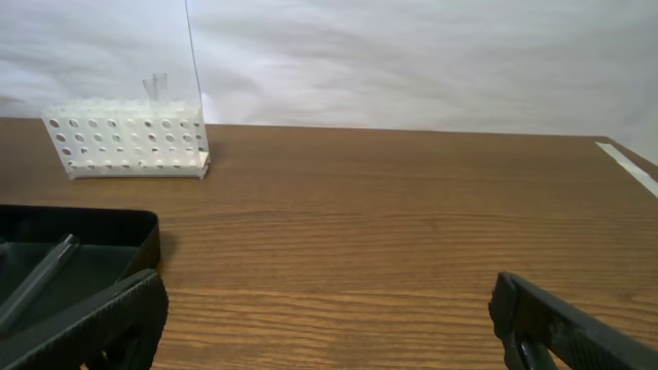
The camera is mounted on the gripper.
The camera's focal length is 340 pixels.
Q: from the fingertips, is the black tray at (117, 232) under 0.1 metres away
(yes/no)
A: No.
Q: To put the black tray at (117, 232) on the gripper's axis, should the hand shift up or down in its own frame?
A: Down.
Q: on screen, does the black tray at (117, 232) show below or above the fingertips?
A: Above.
